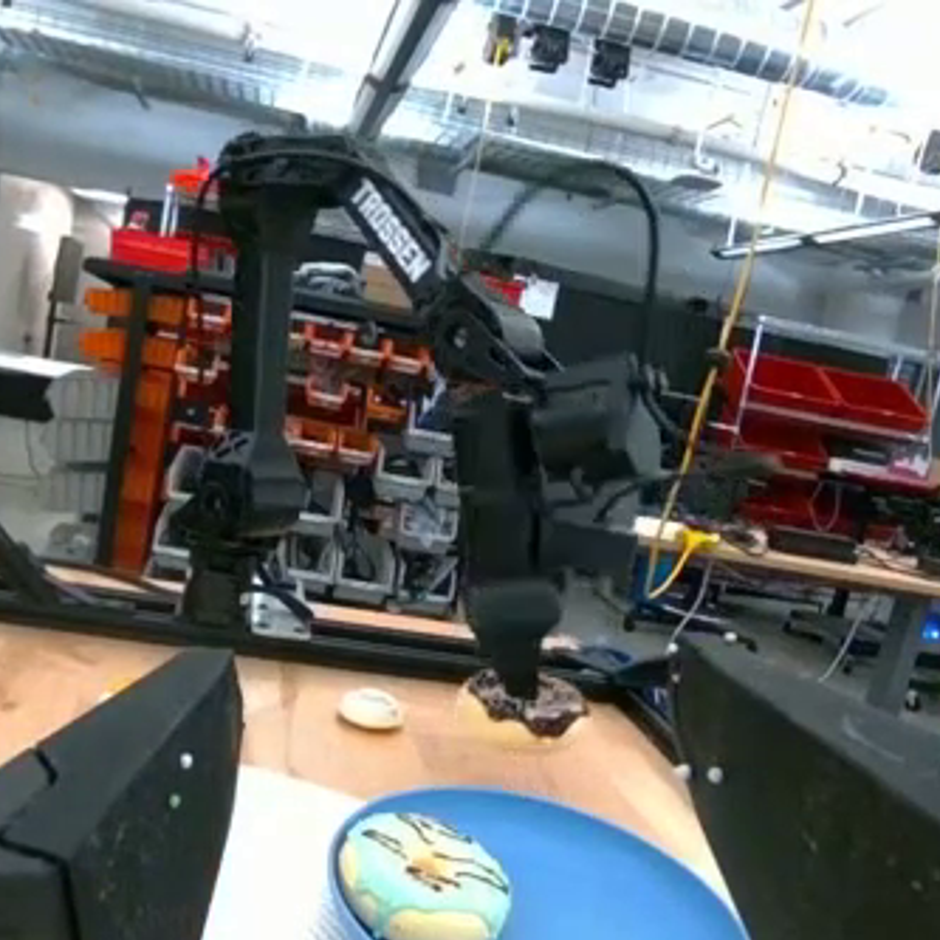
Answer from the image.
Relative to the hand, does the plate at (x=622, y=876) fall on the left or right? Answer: right
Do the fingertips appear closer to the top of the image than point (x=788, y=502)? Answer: no
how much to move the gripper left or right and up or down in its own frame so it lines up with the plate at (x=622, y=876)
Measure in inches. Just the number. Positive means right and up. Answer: [4.8, -11.4]
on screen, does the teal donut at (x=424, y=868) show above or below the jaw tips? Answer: below
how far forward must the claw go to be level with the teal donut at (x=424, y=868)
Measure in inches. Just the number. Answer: 9.2
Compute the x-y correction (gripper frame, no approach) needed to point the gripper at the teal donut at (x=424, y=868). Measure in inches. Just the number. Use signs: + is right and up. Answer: [0.5, -9.4]
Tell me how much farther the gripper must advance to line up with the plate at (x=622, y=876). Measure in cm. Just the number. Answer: 28.2
